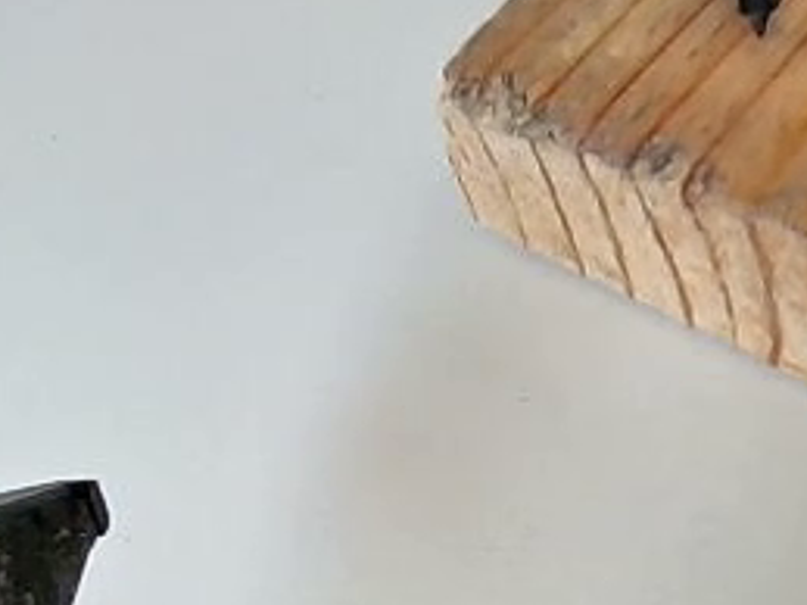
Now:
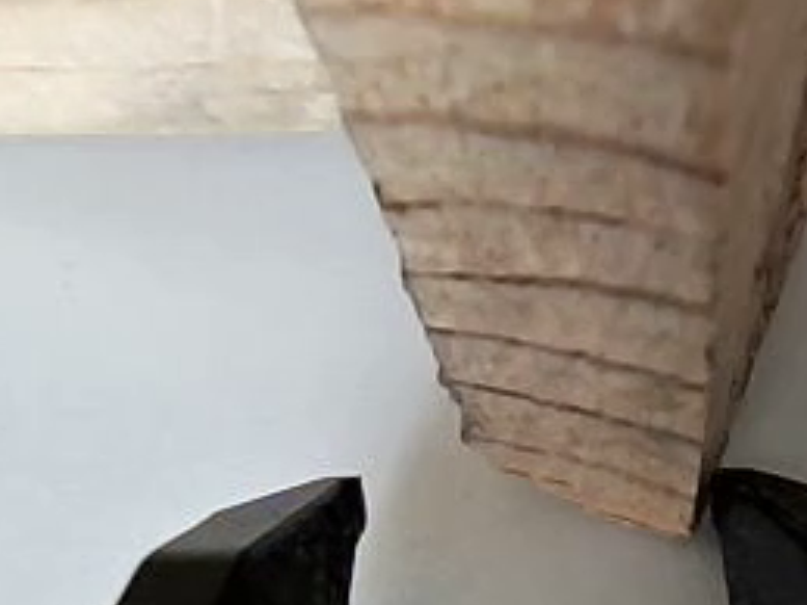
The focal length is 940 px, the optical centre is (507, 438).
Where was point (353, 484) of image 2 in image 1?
on the gripper
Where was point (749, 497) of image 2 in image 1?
on the gripper
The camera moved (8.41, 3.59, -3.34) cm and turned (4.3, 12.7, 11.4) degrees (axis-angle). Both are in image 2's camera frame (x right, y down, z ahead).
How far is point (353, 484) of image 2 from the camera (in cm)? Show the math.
Same point in image 1: it moves with the camera, so can't triangulate
Depth ~ 8.8 cm
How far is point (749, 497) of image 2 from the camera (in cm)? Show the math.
Same point in image 1: it moves with the camera, so can't triangulate
Depth ~ 8.1 cm
